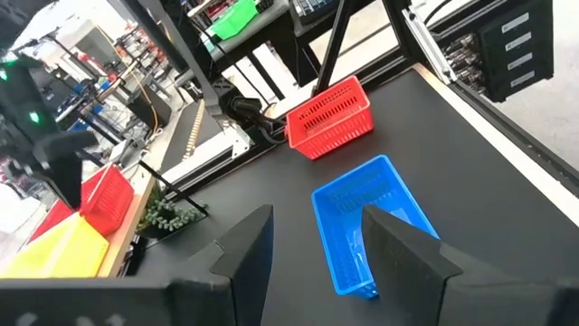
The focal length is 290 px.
<question>Tell me if the spot at (563, 58) is nearer to the camera than 100 inches. Return a boolean.</question>
<answer>true</answer>
<question>Checking: how far is the spot at (458, 134) from my camera right now?</question>
<answer>16 inches</answer>
<question>Which one is closer up, the spot at (261, 189) or the spot at (116, 119)?</question>
<answer>the spot at (261, 189)</answer>
<question>Identify whichever of the spot at (454, 16) and the spot at (129, 75) lies farther from the camera.</question>
<answer>the spot at (129, 75)</answer>
<question>How far is the spot at (283, 25) from where the picture was taken?</question>
<answer>37 inches</answer>
<question>Calculate the distance from the spot at (283, 25) to the spot at (261, 189).</question>
<answer>24 inches</answer>
